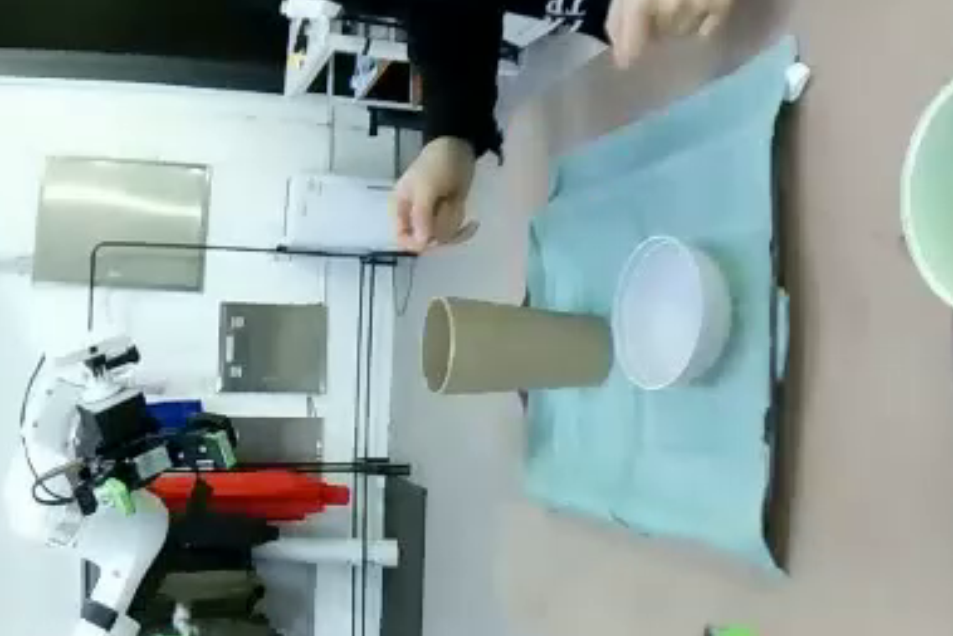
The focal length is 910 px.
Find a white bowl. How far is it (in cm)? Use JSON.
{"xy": [670, 307], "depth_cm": 68.6}
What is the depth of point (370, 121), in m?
4.679
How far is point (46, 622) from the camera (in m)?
4.165
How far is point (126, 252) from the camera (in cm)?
432.0
